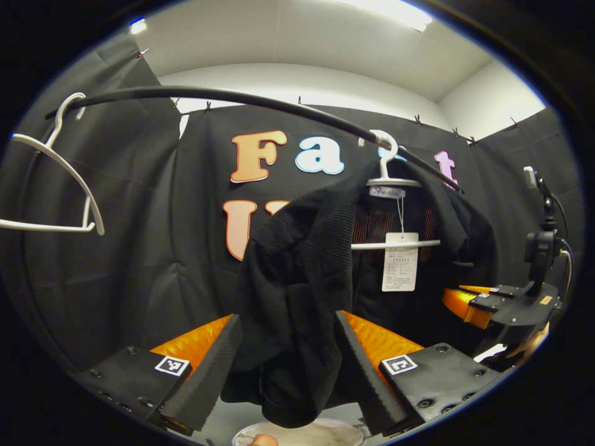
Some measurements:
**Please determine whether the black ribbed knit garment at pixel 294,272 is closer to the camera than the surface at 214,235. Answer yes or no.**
yes

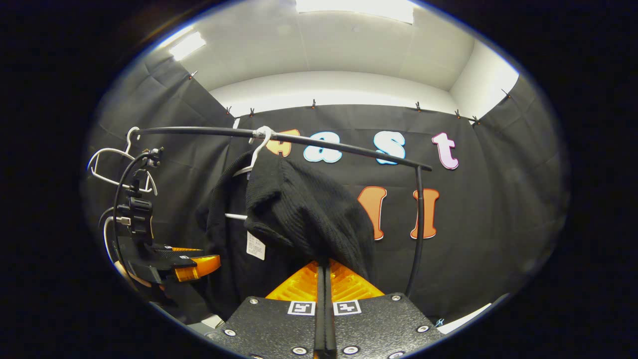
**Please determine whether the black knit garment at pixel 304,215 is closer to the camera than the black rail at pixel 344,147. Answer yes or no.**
yes

